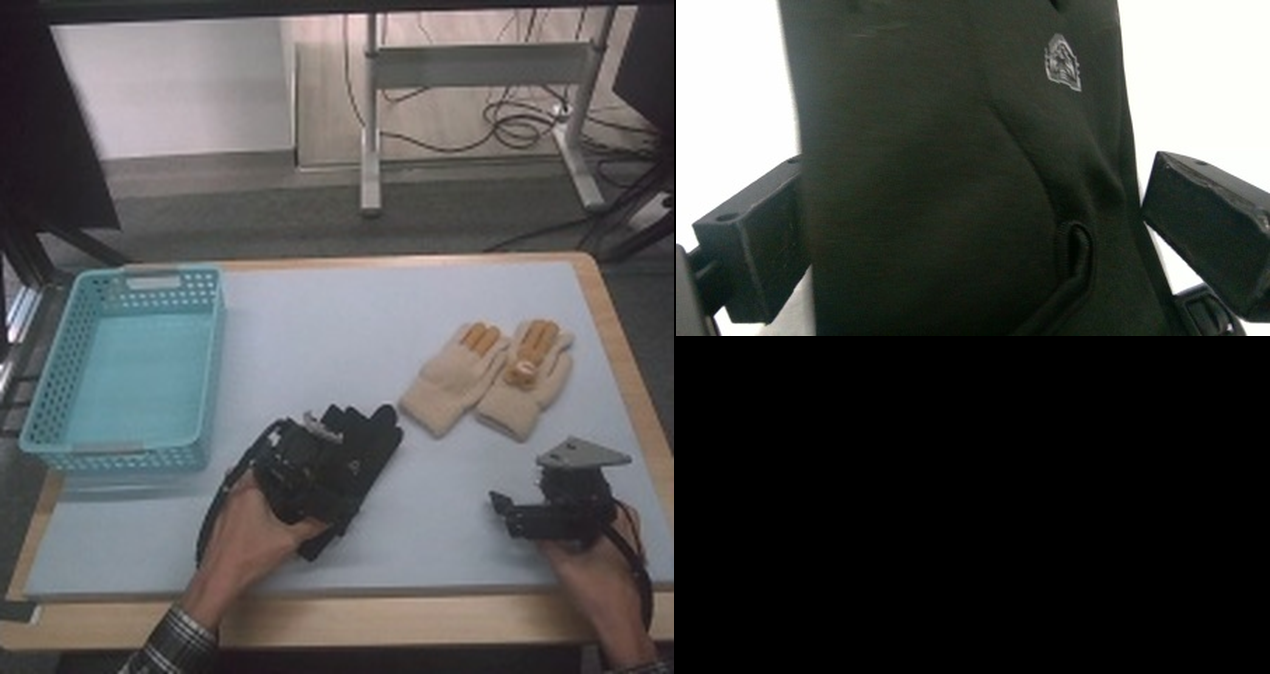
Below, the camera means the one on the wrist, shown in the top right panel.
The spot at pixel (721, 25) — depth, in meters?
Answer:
That's 0.108 m.
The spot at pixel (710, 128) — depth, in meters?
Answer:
That's 0.100 m.
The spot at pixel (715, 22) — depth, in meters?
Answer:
That's 0.108 m.
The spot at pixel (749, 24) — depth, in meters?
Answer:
That's 0.109 m.
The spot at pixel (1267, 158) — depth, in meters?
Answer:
That's 0.126 m.
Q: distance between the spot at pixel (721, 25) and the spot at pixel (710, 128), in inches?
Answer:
My estimate is 1.5 in.
